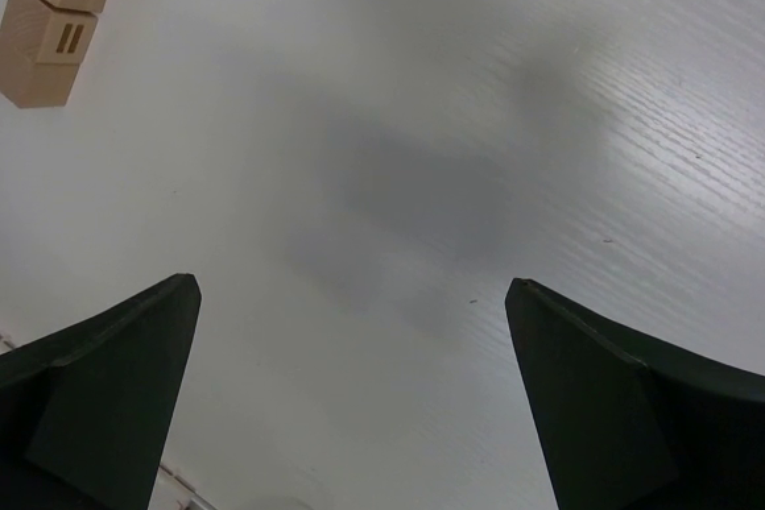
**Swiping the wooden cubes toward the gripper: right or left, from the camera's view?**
Right.

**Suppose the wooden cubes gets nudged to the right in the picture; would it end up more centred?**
Yes.

